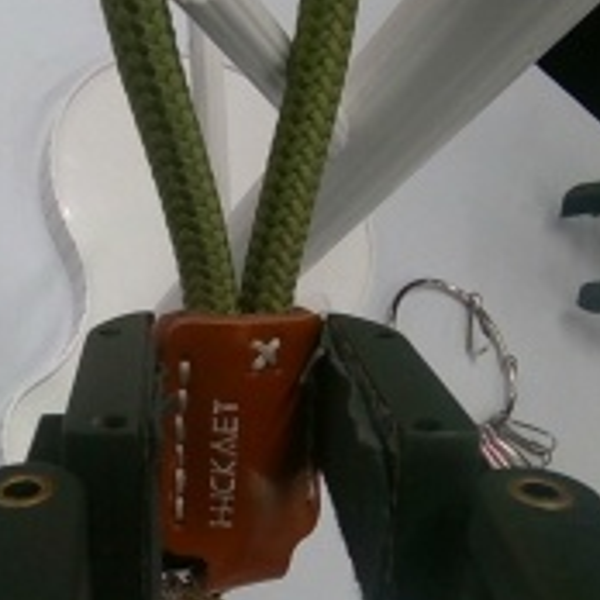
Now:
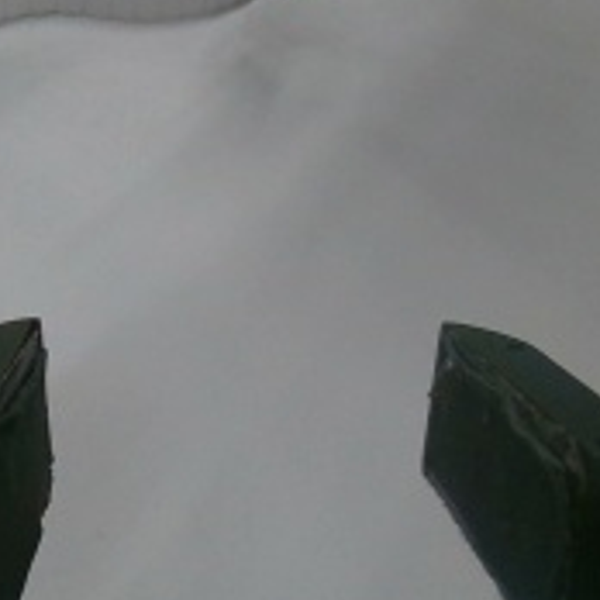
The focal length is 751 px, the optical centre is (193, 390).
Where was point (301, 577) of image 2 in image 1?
out of view
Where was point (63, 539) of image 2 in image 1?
out of view
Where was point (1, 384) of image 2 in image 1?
on the gripper
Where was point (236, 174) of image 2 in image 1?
hidden
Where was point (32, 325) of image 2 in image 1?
on the gripper
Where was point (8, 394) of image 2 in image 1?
on the gripper
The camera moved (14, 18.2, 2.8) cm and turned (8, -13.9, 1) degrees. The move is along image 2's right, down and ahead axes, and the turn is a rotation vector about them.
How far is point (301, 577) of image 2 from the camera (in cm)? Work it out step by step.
In image 1: out of view, so can't triangulate
Depth by eye ≈ 19.7 cm
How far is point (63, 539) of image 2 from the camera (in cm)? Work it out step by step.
In image 1: out of view, so can't triangulate
Depth by eye ≈ 18.9 cm
